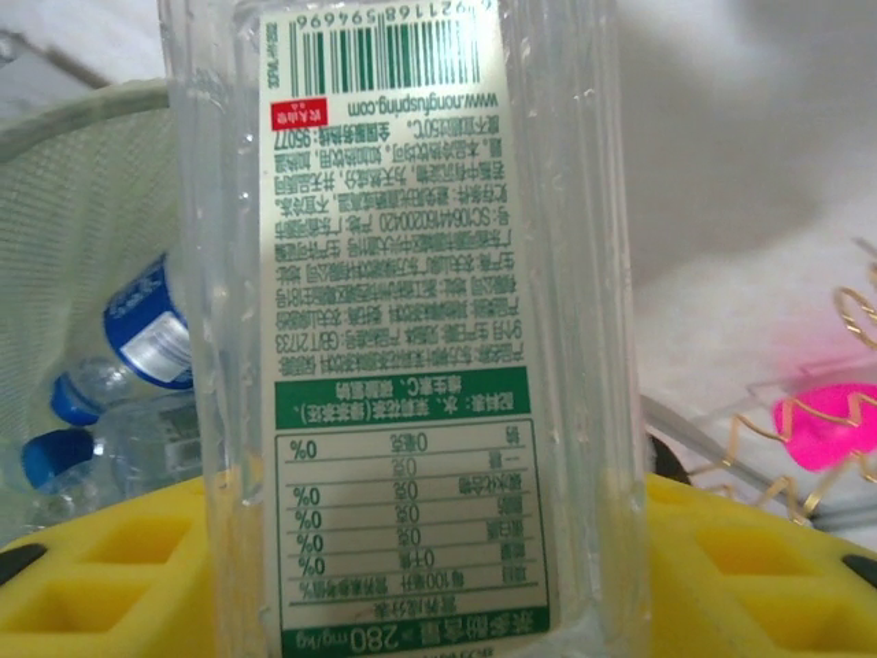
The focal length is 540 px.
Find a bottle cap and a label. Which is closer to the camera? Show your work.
Bottle cap: pixel (50, 453), depth ≈ 26.2 cm
Label: pixel (144, 328), depth ≈ 23.6 cm
Compare the depths: 23.6 < 26.2
Answer: label
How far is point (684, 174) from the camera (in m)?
0.441
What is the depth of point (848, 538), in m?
0.774
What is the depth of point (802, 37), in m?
0.346
